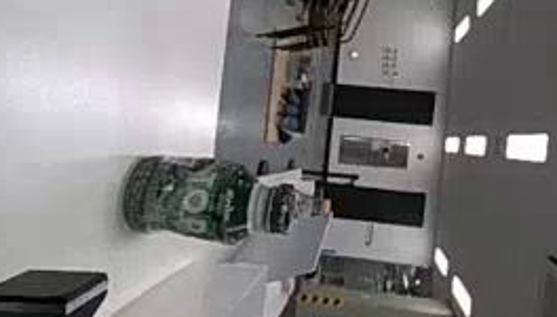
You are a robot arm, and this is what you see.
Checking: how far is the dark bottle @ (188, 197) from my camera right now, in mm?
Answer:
360 mm.
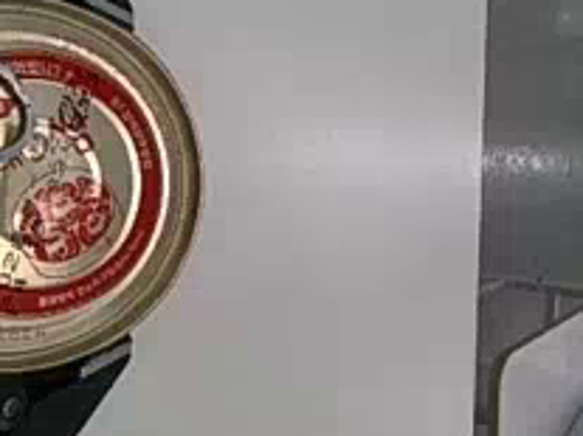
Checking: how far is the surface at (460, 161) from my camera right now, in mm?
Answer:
346 mm.
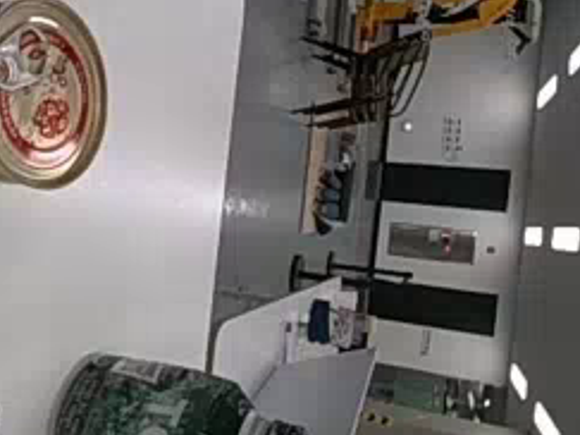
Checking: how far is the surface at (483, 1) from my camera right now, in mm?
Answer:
5446 mm.
